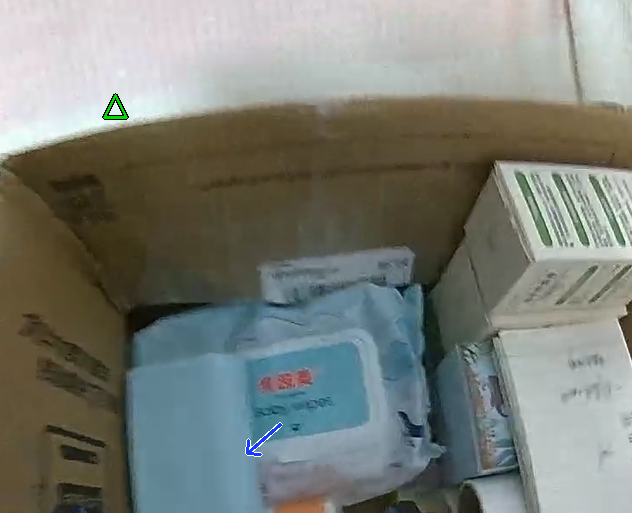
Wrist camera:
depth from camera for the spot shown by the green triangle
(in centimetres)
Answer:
42.5 cm
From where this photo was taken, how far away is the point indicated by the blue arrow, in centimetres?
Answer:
24.5 cm
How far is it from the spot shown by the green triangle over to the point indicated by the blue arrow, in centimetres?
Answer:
32.3 cm
